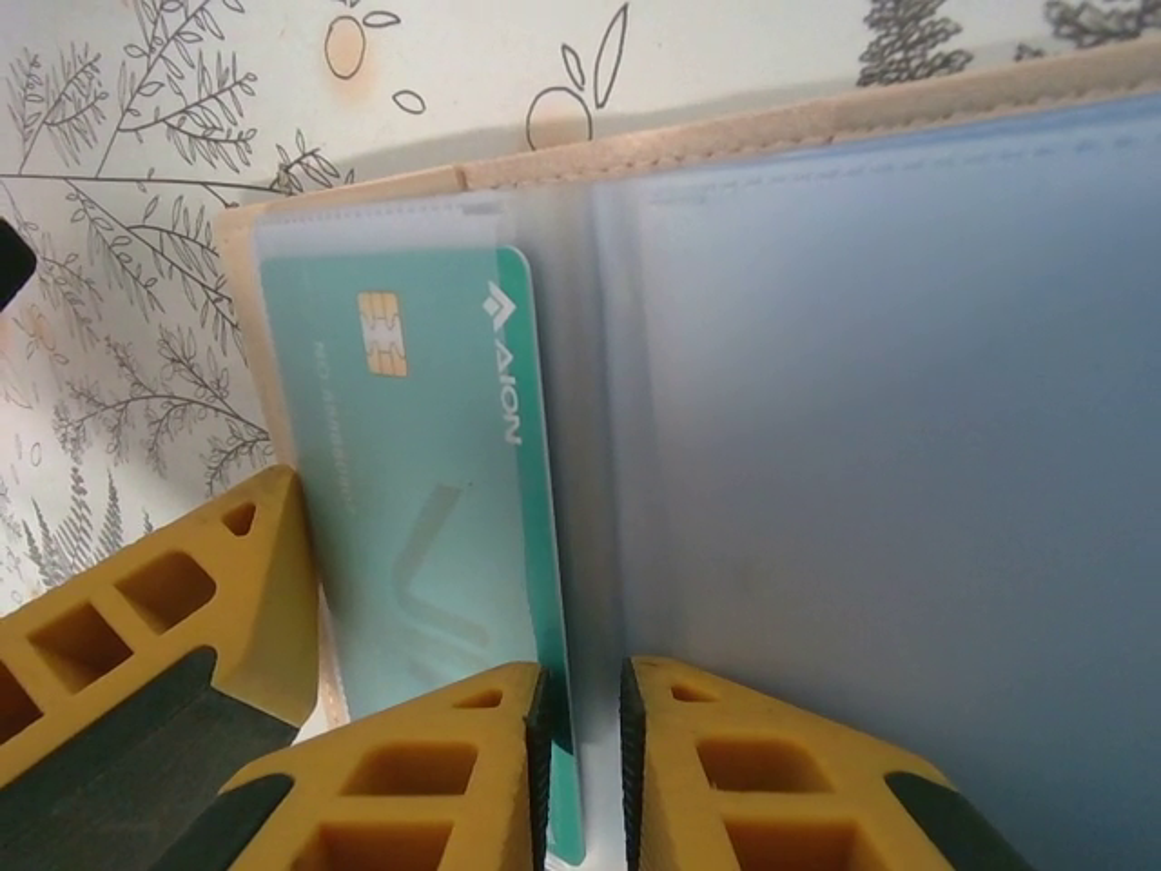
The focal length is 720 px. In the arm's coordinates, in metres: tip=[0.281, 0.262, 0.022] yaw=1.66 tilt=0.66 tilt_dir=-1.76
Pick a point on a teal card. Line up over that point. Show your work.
Teal card: at (427, 492)
Spot straight below the gripper: (602, 681)
Offset right in the image: about -0.027 m
Offset up in the image: about 0.023 m
Image right, in the arm's axes = (cos(yaw), sin(yaw)) = (cos(1.66), sin(1.66)) = (-0.089, 0.996)
Image up, in the arm's axes = (-sin(yaw), cos(yaw)) = (-0.996, -0.089)
Move = offset right * image right + offset up * image up = -0.027 * (-0.089, 0.996) + 0.023 * (-0.996, -0.089) = (-0.021, -0.029) m
Target = tip + move = (0.281, 0.262) + (-0.021, -0.029) = (0.260, 0.233) m
Distance to move = sqrt((-0.021)^2 + (-0.029)^2) = 0.036 m
Lined up before the move (within 0.02 m)? 0.036 >= 0.02, so no
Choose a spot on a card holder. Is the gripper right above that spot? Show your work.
Card holder: at (726, 133)
Spot straight below the gripper: (602, 681)
Offset right in the image: about 0.012 m
Offset up in the image: about 0.068 m
Image right, in the arm's axes = (cos(yaw), sin(yaw)) = (cos(1.66), sin(1.66)) = (-0.089, 0.996)
Image up, in the arm's axes = (-sin(yaw), cos(yaw)) = (-0.996, -0.089)
Move = offset right * image right + offset up * image up = 0.012 * (-0.089, 0.996) + 0.068 * (-0.996, -0.089) = (-0.069, 0.006) m
Target = tip + move = (0.281, 0.262) + (-0.069, 0.006) = (0.212, 0.268) m
Distance to move = sqrt((-0.069)^2 + 0.006^2) = 0.069 m
Lined up (within 0.02 m)? 0.069 >= 0.02, so no
